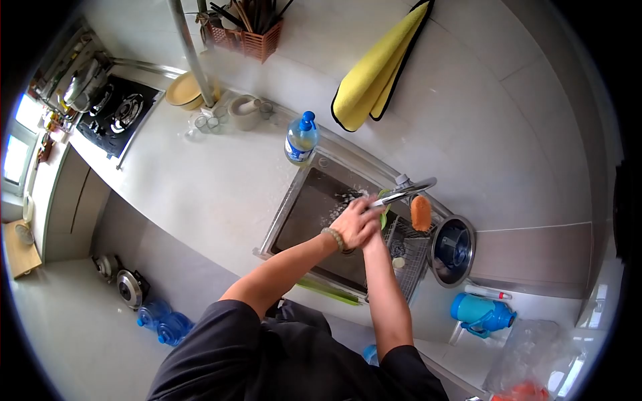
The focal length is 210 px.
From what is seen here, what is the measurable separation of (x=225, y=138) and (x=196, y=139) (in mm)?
118

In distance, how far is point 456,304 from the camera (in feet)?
2.574

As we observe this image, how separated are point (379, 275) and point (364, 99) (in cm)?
42.1

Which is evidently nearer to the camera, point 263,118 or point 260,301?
point 260,301

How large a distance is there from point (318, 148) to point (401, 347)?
68.4 centimetres

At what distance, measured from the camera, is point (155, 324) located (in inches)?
35.37

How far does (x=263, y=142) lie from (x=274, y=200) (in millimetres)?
221

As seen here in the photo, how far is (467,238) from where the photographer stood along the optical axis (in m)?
0.724

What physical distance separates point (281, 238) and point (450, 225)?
0.779 meters

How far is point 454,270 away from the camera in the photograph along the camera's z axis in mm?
727

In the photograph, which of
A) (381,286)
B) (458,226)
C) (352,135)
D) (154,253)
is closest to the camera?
(381,286)

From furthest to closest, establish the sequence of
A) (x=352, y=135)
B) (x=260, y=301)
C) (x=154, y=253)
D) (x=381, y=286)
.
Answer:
1. (x=154, y=253)
2. (x=352, y=135)
3. (x=381, y=286)
4. (x=260, y=301)

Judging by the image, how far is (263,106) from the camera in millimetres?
675

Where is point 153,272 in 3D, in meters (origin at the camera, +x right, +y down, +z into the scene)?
(-1.290, 0.484, 1.200)

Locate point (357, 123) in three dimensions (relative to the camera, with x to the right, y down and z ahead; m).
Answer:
(0.119, -0.256, 0.549)

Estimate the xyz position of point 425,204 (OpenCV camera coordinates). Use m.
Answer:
(0.357, -0.023, 0.606)

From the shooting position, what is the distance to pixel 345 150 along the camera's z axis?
738 mm

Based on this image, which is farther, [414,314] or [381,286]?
[414,314]

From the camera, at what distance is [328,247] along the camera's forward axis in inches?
18.04

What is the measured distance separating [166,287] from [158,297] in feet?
0.440

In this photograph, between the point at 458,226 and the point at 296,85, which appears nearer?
the point at 296,85

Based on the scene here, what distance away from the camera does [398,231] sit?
2.814ft

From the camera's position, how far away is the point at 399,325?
0.376 m
